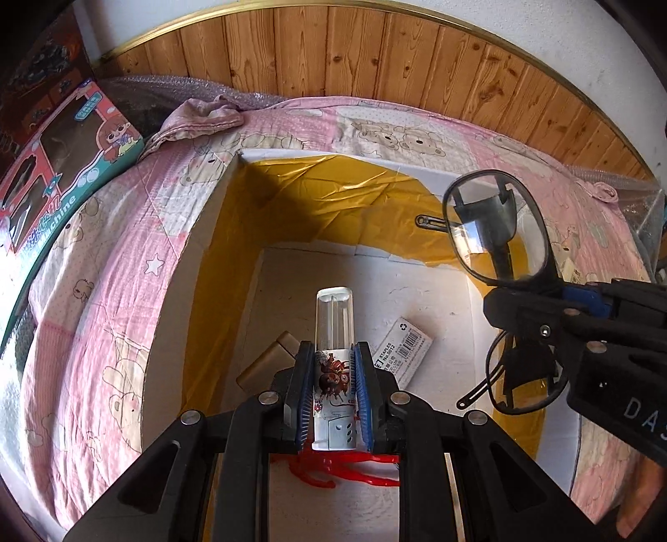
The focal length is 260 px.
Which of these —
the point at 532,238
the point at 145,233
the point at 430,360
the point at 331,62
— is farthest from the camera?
the point at 331,62

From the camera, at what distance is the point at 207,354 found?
0.15 m

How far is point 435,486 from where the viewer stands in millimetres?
43

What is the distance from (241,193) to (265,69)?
37.3cm

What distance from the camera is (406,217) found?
19.6cm

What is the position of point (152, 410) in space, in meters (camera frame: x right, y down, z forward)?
(-0.088, 0.062, 0.090)

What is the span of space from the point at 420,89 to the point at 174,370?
53.5cm

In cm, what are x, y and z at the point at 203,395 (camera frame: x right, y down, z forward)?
(-8.5, 7.4, 14.1)

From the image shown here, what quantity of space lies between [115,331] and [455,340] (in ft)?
1.17

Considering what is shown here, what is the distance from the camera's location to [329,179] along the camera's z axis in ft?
0.55

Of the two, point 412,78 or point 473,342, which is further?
point 412,78

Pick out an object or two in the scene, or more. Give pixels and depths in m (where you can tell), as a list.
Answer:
- clear tube (334,321)
- yellow-lined box (217,234): 0.146 m

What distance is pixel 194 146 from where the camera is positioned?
1.089 feet

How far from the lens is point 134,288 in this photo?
22.7 centimetres

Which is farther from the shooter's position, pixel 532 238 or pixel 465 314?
pixel 465 314

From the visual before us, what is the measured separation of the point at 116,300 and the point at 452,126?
604 mm

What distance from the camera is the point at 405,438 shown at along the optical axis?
0.210 feet

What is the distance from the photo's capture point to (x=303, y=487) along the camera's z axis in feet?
0.52
